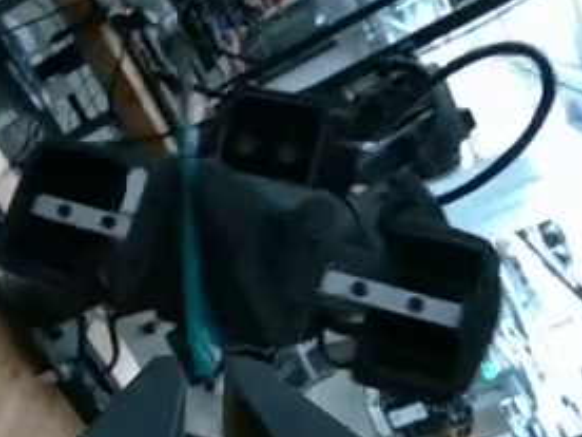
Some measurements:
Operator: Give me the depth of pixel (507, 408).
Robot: Maybe 4684 millimeters.
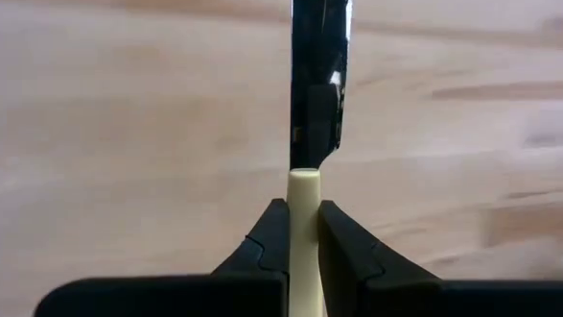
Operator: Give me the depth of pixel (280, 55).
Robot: Maybe 191 millimeters.
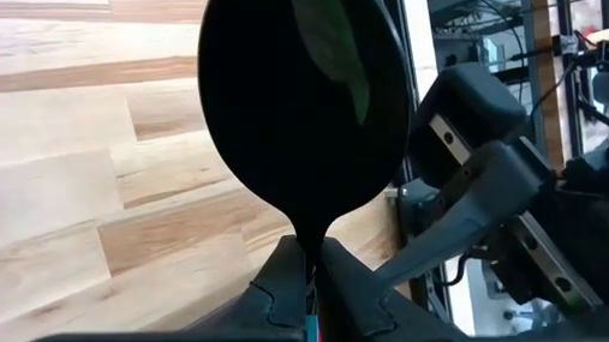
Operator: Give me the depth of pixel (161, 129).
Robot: Maybe 300 millimeters.
